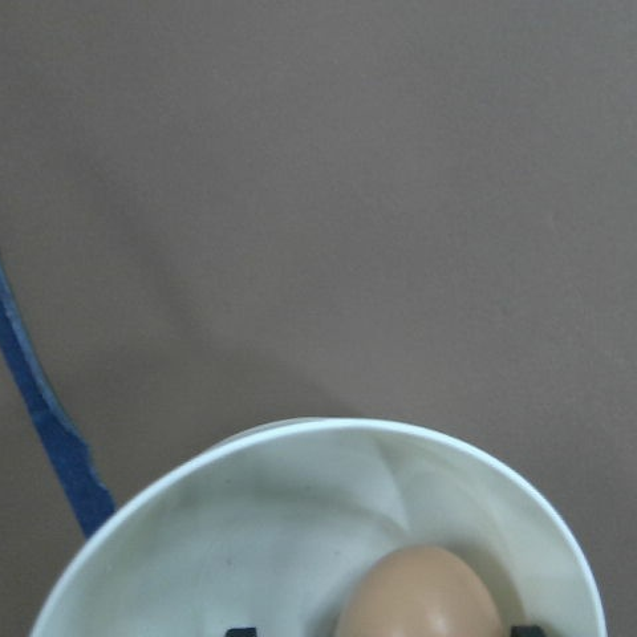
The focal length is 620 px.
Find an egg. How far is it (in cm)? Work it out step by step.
Pixel: (421, 591)
Edge pixels: (353, 591), (489, 591)
Size in pixels = 489 - 353 = 136 px
True size: about 3.6 cm
Distance = focal length * true size / size in pixels = 620 * 3.6 / 136 = 16.4 cm
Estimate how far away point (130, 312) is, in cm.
15.7
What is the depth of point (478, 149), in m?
0.168
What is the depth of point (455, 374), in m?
0.174
